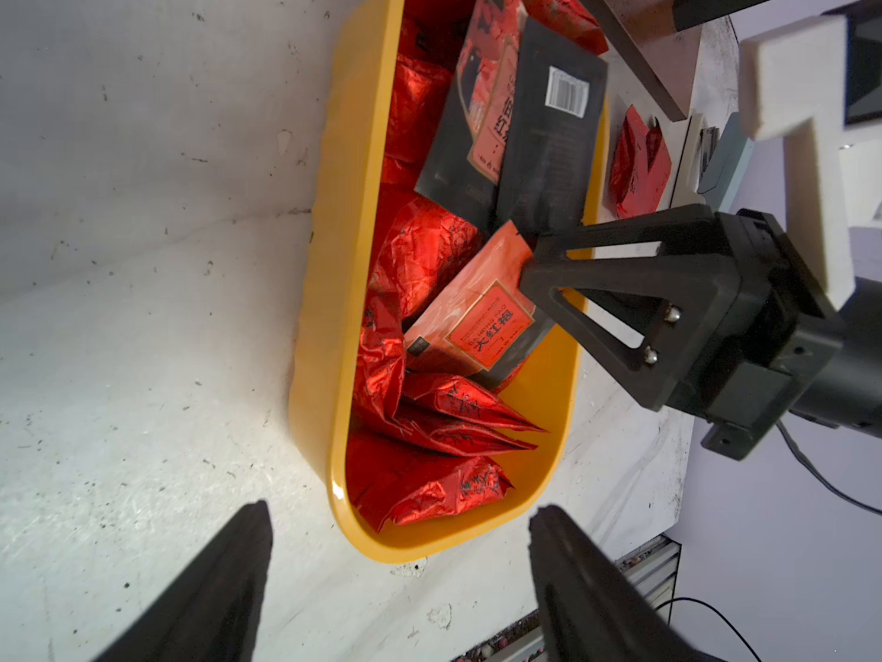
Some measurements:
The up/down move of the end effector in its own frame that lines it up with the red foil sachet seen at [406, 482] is 5.1 cm down.
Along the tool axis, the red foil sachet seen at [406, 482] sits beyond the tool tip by 5.5 cm.
